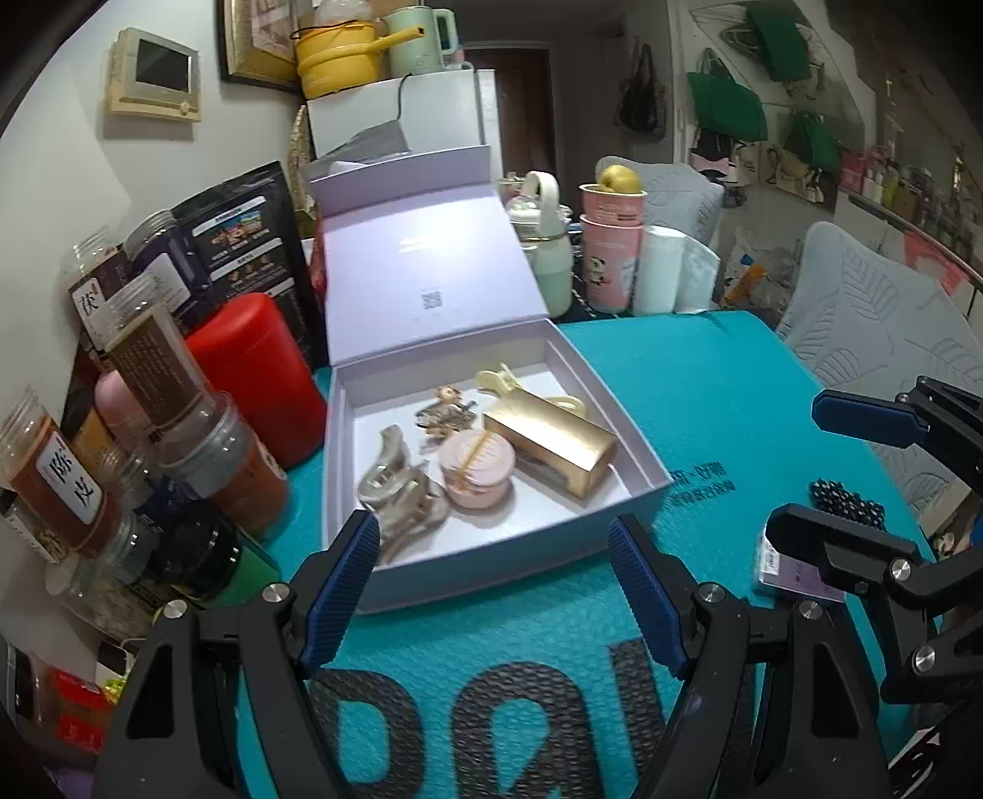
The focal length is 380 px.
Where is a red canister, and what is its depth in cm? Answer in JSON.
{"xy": [258, 375], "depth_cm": 26.8}
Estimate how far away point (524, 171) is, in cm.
325.5
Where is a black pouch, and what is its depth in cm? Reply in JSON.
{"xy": [245, 245], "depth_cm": 30.3}
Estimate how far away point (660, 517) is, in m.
0.260
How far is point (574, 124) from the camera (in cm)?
253.1
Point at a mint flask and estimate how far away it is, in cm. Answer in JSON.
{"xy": [546, 259], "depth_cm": 42.1}
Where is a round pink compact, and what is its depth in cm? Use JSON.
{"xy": [476, 470], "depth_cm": 26.3}
